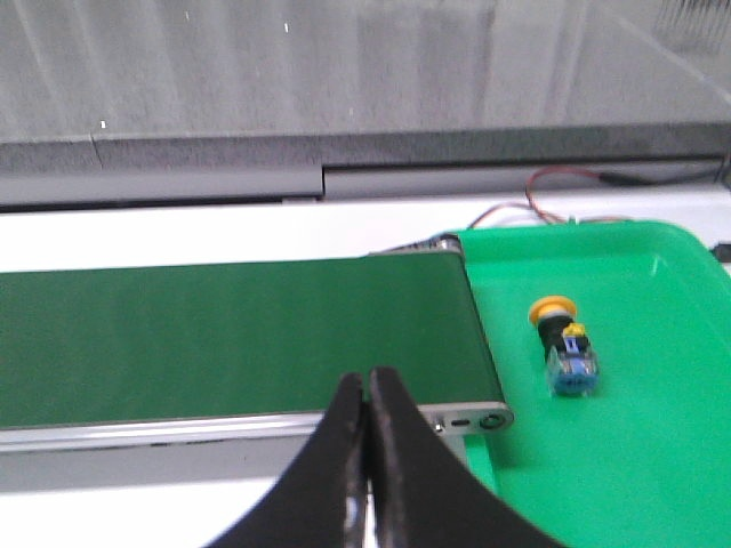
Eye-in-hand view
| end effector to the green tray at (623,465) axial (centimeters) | 21.8 |
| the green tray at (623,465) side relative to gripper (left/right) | right |
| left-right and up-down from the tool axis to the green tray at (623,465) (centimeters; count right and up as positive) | (17.4, -19.6) |
